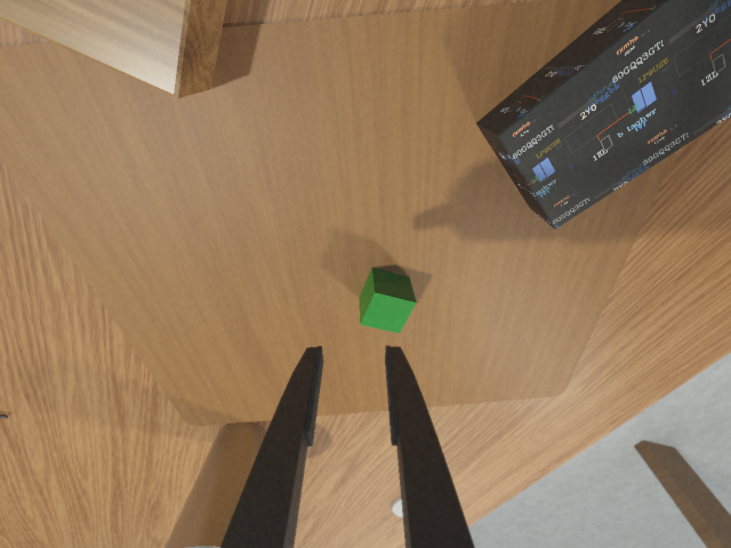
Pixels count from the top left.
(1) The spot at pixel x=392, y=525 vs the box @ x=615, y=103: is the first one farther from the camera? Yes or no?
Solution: yes
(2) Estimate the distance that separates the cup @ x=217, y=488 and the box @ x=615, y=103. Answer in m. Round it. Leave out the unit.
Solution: 0.40
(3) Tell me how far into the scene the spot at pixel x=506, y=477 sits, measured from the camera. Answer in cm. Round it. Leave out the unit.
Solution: 46
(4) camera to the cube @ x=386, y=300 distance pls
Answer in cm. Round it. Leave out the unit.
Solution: 22
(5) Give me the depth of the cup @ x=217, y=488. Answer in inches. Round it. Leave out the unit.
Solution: 11
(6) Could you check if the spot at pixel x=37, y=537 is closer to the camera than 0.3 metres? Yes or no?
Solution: no
